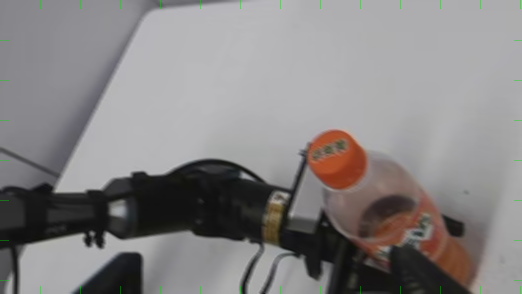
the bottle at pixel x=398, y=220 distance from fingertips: 19 centimeters
